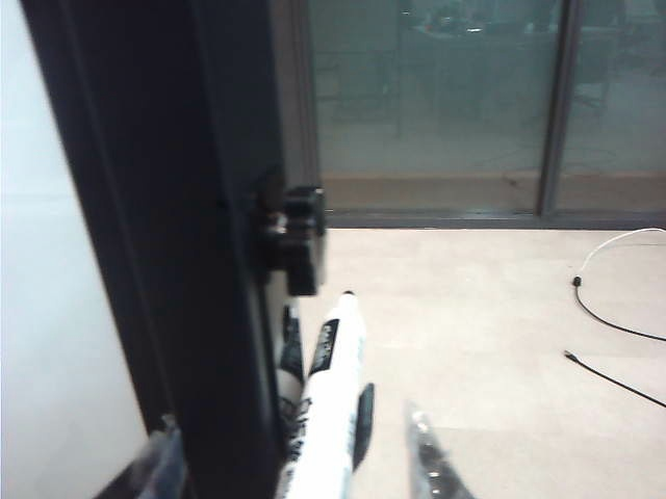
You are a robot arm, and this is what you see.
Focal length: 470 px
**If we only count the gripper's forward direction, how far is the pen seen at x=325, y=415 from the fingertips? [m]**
About 0.012 meters.

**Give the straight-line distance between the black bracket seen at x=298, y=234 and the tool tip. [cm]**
About 4.0 centimeters.

